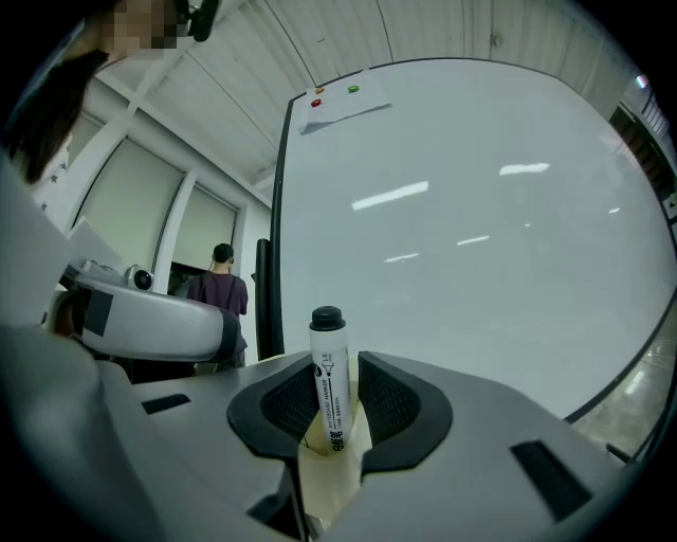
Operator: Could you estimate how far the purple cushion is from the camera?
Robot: Not found.
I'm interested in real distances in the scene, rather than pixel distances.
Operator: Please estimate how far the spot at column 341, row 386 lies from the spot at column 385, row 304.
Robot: Approx. 9 cm.
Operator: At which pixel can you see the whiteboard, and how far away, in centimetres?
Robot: column 477, row 212, 13 cm
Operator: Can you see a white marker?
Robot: Yes.
